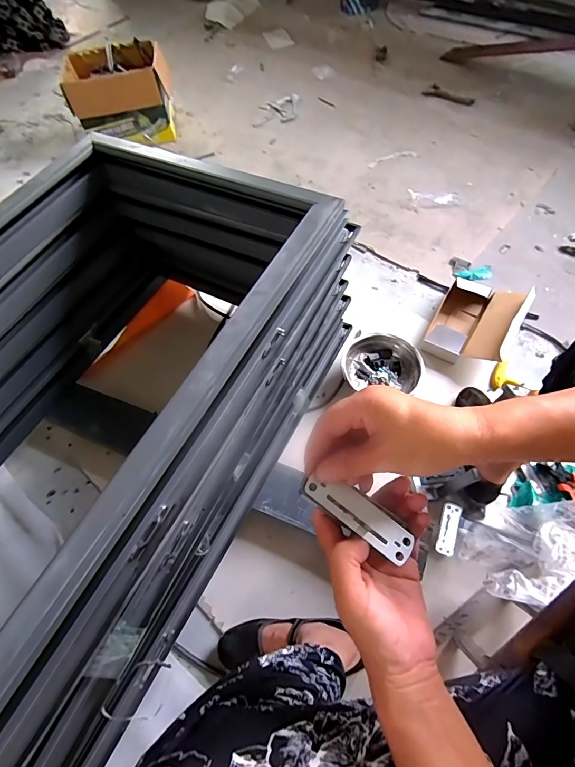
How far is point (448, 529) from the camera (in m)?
0.703
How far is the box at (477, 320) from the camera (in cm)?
95.0
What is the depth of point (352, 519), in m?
0.299
